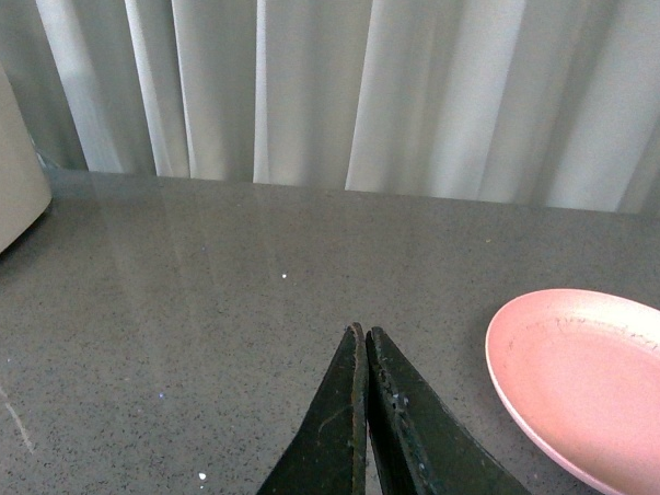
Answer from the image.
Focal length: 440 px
[request] From the viewpoint of this shot, is point column 518, row 73 under 40 cm away? Write 1 for yes and 0 for no.
[reply] 0
[request] Along the viewing direction, how far away is point column 650, row 388? Tell me briefly.
[reply] Depth: 38.2 cm.
[request] Now determine: point column 309, row 310 or point column 493, row 106, which is farther from the camera? Tell me briefly.
[reply] Point column 493, row 106 is further away.
[request] Of the two, point column 281, row 203 and point column 129, row 388, which is closest to the camera? Tell me briefly.
[reply] Point column 129, row 388, I think.
[request] Estimate how far from the lens point column 247, row 23 is. Tell me briefly.
[reply] The camera is 61.2 cm from point column 247, row 23.
[request] Can you estimate how far point column 493, row 106 is from point column 309, row 310? Tell me briefly.
[reply] Roughly 38.0 cm in a straight line.
[request] I'd like to know the distance between point column 129, row 388 and point column 650, row 388. Tell me briefly.
[reply] roughly 45.4 cm
[request] What's the length of the vector from point column 518, row 73 to point column 247, row 23? Tell me briefly.
[reply] 37.6 cm or so.
